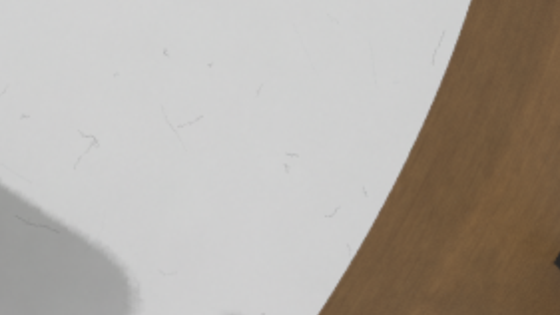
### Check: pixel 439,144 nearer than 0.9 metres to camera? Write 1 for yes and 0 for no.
0

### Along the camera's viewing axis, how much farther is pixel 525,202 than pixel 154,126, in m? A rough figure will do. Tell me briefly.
By about 1.3 metres.

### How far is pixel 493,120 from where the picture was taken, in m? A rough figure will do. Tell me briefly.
1.2 metres from the camera.

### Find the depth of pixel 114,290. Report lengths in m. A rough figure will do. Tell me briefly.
0.2 metres or so.

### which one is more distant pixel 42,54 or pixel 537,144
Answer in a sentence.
The farther one is pixel 537,144.

